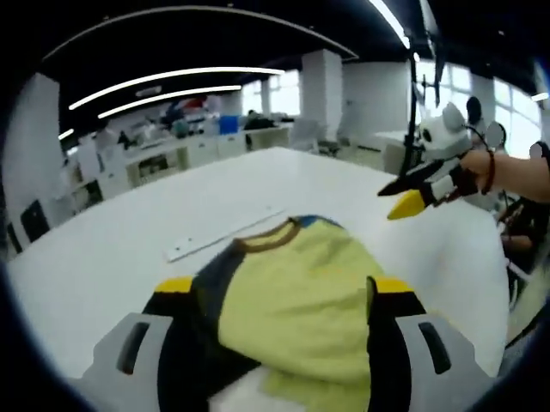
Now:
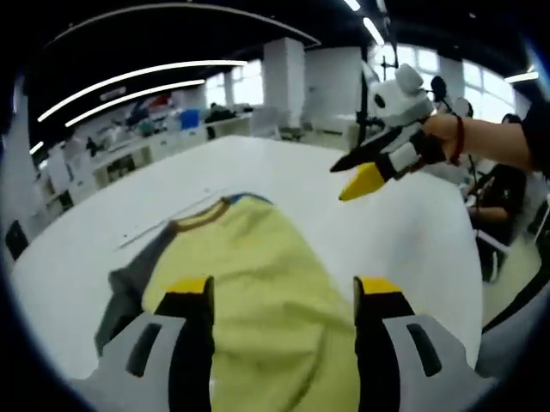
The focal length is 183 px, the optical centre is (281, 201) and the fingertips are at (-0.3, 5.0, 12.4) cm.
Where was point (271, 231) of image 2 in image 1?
[351, 260]
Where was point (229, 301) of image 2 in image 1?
[311, 332]
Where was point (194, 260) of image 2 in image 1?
[268, 287]
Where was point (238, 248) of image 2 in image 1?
[316, 277]
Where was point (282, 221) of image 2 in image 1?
[361, 250]
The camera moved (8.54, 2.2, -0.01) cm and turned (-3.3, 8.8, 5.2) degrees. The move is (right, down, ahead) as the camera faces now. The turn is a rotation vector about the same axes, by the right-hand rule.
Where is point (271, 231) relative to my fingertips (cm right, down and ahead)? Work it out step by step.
In image 1: (351, 260)
Lens distortion: too large to triangulate
Depth by eye ≈ 26.7 cm
Right of the camera = (x - centre x) * depth / focal length = (271 - 281) * 26.7 / 183 = -1.5 cm
Down from the camera = (y - centre y) * depth / focal length = (231 - 201) * 26.7 / 183 = 4.4 cm
Offset = (right, down, depth) - fingertips = (-1.5, 4.4, 26.7) - (-0.3, 5.0, 12.4) = (-1.2, -0.6, 14.3) cm
Would the fingertips close on that exact spot? no
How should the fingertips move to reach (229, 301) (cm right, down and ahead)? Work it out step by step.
In image 1: (311, 332)
Lens distortion: too large to triangulate
Depth by eye ≈ 17.2 cm
Right of the camera ≈ -5.7 cm
Down from the camera ≈ 10.9 cm
Offset = (right, down, depth) - fingertips = (-5.7, 10.9, 17.2) - (-0.3, 5.0, 12.4) = (-5.4, 5.9, 4.8) cm
Would the fingertips close on that exact spot? no
